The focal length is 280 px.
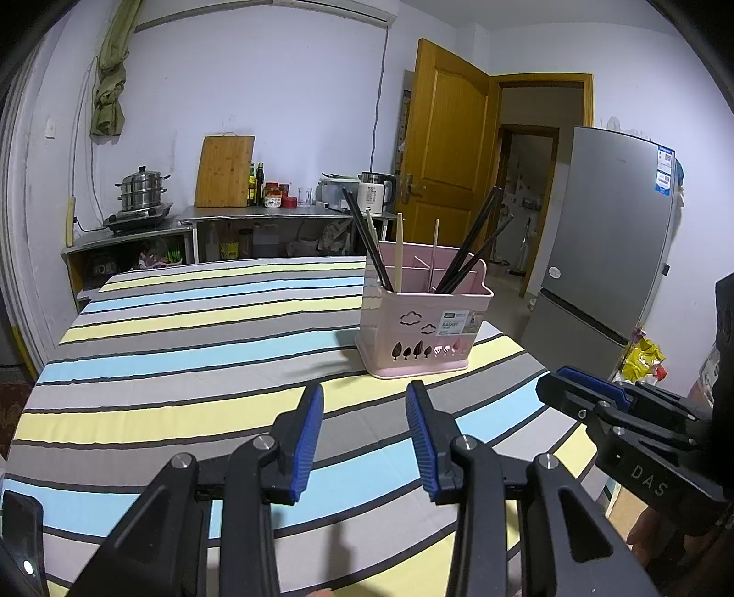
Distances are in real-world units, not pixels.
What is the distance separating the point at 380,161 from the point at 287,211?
81.4cm

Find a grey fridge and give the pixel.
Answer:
[605, 257]

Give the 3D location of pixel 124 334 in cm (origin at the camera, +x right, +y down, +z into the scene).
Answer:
(-35.9, 3.0, 31.2)

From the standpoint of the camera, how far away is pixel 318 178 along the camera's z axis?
63.19 inches

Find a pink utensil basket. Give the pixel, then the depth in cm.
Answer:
(420, 329), 31.1 cm

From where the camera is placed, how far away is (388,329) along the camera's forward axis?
0.305 metres

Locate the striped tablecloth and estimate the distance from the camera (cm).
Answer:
(192,349), 32.1 cm

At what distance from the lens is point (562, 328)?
0.974 metres

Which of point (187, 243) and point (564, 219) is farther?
point (187, 243)

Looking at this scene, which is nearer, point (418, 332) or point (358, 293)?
point (418, 332)

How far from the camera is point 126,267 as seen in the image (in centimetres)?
101.7

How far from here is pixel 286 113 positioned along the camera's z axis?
1.327 m

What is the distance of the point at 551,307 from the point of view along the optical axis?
1020 mm

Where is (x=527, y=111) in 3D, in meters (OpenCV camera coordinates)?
(1.821, -2.245, 2.121)

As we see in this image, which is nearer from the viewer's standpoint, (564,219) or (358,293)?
(358,293)

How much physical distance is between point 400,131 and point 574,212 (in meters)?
1.332

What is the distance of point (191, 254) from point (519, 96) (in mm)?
3540

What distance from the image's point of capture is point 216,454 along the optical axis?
0.660 ft

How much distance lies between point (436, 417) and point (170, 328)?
40.3cm

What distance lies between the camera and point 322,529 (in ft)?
0.529
